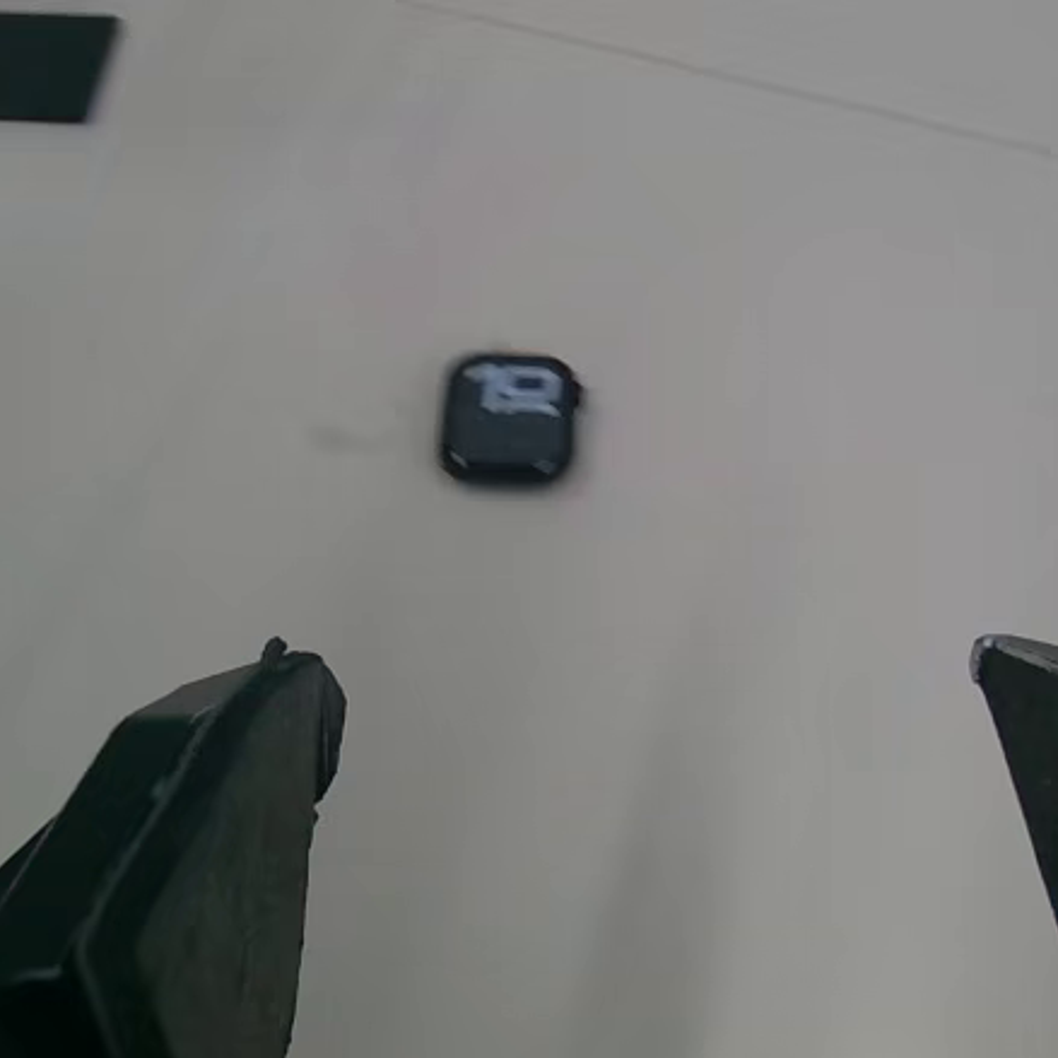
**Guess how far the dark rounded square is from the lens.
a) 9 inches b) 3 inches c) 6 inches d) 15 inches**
a)

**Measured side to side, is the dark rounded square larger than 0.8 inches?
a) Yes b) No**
a)

